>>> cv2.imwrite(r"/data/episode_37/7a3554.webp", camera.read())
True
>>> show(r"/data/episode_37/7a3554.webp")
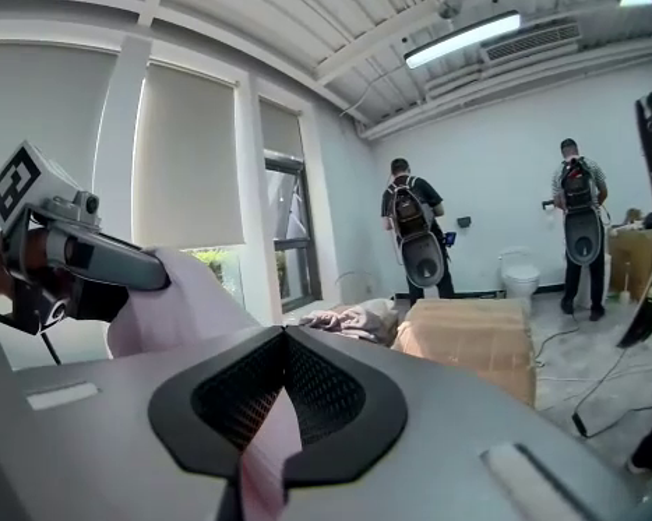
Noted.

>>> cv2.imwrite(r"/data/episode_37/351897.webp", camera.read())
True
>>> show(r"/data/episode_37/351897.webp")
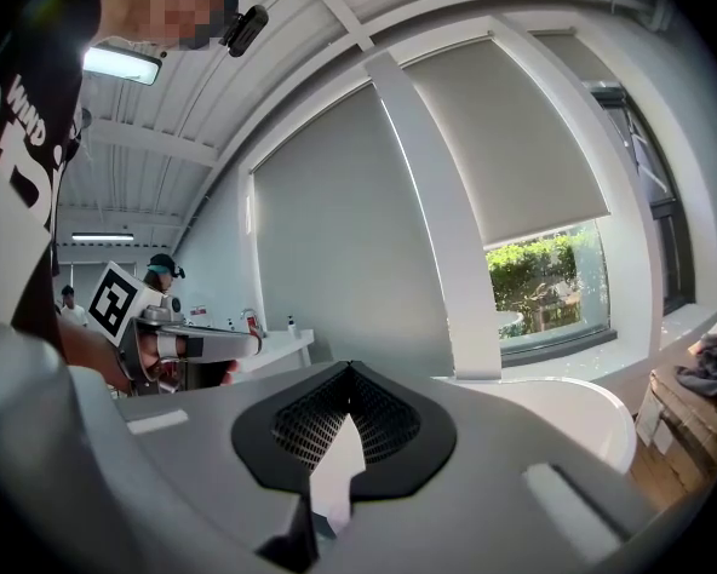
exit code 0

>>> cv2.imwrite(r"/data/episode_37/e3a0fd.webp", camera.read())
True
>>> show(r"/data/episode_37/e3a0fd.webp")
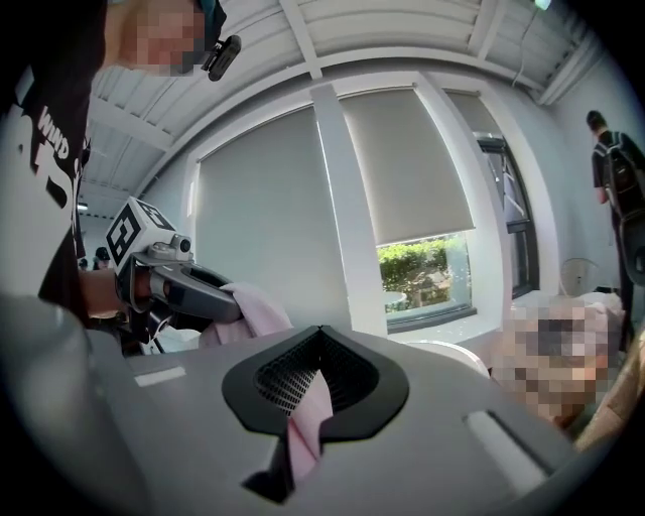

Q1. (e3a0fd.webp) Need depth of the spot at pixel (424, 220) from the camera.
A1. Looks like 0.89 m.

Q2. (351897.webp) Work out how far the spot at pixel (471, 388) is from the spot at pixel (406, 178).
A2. My estimate is 1.08 m.

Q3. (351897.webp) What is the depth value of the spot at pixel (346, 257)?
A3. Approximately 1.13 m.

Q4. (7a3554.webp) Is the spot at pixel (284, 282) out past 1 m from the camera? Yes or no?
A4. yes

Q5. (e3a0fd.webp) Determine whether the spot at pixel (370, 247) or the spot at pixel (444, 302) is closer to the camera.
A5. It's the spot at pixel (370, 247).

